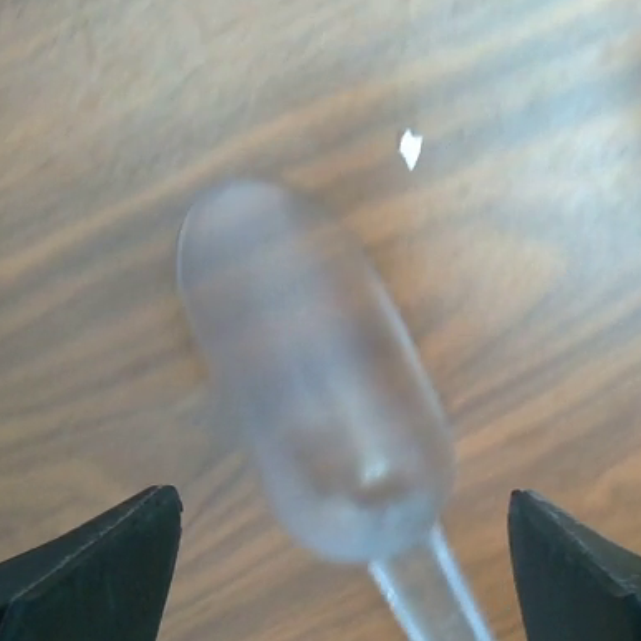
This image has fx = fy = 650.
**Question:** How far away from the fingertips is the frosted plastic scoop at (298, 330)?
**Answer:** 6 cm

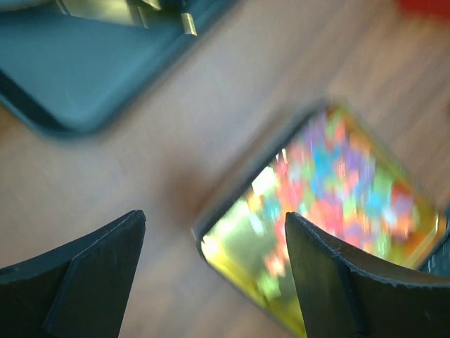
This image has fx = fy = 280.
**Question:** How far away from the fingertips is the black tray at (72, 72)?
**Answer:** 18 cm

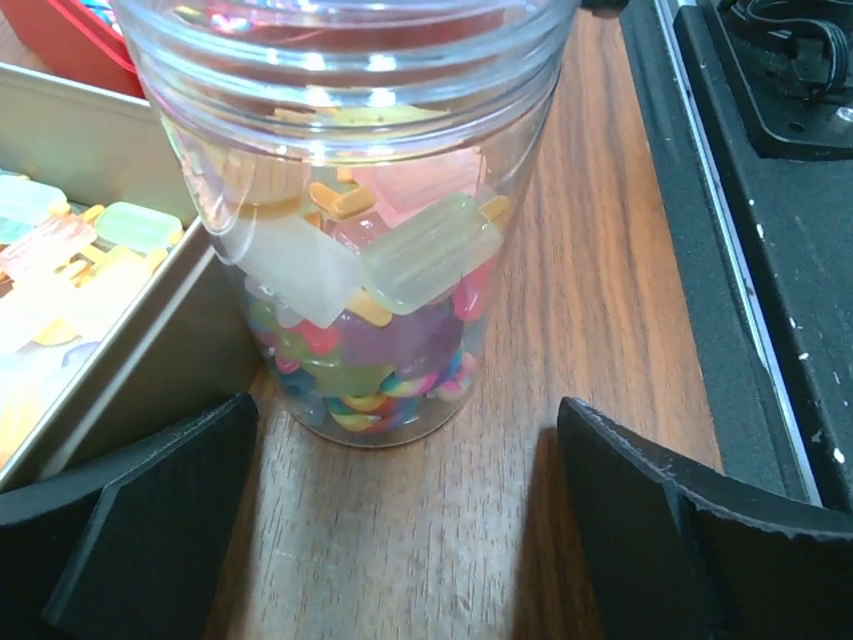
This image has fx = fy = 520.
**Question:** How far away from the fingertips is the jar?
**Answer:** 10 cm

